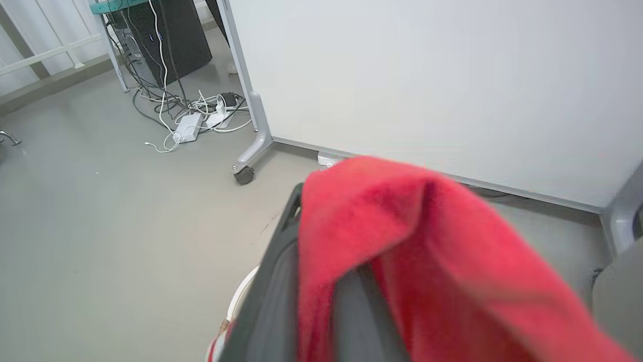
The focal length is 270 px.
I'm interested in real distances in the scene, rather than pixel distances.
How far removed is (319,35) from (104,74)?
7.723ft

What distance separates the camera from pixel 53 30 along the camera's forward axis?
73.68 inches

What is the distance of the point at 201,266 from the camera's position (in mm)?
662

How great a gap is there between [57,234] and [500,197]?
1.336m

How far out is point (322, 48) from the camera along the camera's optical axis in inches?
25.21

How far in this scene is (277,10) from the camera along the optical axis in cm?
62.9

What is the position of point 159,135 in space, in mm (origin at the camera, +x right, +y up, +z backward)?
(-750, 210, -1199)

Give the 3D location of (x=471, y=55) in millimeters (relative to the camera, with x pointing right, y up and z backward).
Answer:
(291, 244, -508)

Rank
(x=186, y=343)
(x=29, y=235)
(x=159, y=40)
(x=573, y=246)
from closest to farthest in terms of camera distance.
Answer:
(x=186, y=343) → (x=573, y=246) → (x=29, y=235) → (x=159, y=40)

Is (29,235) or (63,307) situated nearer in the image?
(63,307)

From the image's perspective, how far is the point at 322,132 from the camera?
2.680ft

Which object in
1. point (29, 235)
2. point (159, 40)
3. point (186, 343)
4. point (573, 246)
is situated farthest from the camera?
point (159, 40)

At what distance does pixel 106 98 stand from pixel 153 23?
57.4 centimetres

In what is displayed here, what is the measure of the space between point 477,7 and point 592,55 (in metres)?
0.208

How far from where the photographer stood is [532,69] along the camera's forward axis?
476mm

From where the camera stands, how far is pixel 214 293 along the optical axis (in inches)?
23.83

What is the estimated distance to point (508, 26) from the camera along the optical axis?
0.452 m

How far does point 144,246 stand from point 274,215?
0.371 m

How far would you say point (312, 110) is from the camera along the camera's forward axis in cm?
77.8

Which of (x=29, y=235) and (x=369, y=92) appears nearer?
(x=369, y=92)

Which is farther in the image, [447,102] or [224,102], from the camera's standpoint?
[224,102]

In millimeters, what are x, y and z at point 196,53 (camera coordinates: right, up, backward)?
(-931, 953, -1929)

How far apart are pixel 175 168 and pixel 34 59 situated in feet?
6.558
